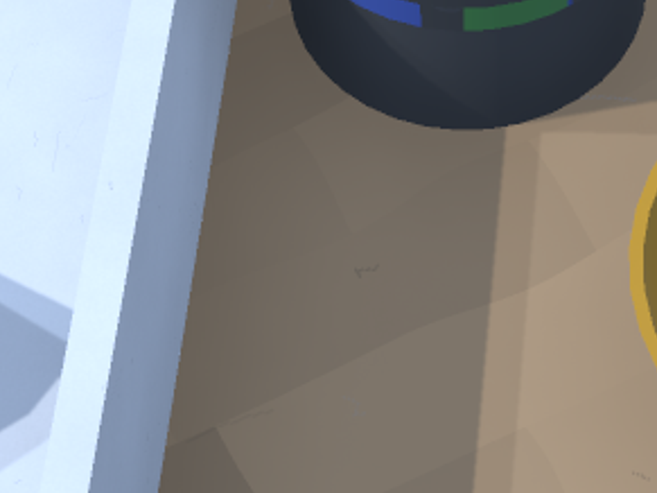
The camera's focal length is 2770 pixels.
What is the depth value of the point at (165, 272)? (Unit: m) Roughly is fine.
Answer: 0.60 m
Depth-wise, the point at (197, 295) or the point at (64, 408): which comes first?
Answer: the point at (64, 408)
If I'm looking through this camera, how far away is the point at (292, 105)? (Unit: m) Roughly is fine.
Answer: 0.66 m
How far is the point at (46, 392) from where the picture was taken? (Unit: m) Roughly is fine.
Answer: 0.62 m
